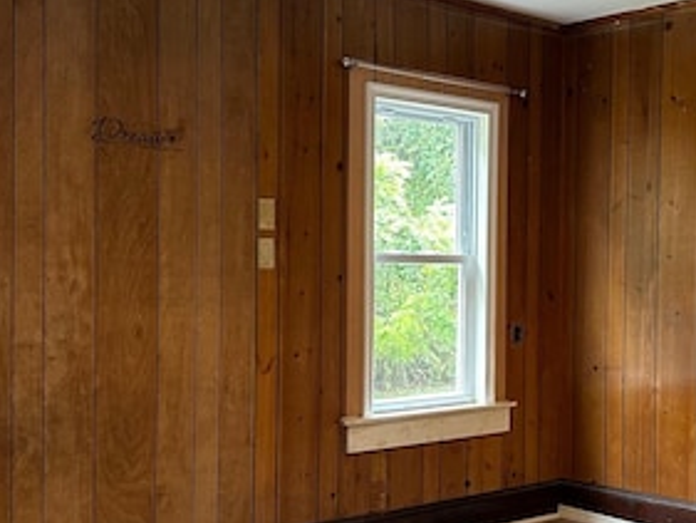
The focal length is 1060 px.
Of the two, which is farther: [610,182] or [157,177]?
[610,182]

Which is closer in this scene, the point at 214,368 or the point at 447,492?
the point at 214,368

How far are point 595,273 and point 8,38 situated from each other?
3045 mm

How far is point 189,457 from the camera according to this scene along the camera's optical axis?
419 centimetres

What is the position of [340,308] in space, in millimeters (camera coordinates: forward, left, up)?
(4656, 26, -207)

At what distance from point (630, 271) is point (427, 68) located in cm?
144

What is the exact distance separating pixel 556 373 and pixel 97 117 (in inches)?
110

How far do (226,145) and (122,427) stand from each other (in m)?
1.17

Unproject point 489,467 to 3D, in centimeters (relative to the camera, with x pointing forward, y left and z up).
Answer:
(526, -71, -104)

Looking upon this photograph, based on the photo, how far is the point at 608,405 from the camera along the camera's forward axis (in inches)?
210

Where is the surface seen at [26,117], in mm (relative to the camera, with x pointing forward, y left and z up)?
(3825, 1102, 494)

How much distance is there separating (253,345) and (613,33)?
8.17 ft

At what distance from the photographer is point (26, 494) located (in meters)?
3.81

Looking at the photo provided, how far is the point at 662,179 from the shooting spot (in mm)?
5068

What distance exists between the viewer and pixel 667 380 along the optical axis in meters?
5.02

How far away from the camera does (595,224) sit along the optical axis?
5.42 meters

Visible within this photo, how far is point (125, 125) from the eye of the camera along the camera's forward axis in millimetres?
4041

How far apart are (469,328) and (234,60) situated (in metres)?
1.82

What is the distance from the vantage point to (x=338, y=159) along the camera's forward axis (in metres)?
4.65

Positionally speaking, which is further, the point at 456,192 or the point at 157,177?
the point at 456,192

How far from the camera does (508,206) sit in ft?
17.5
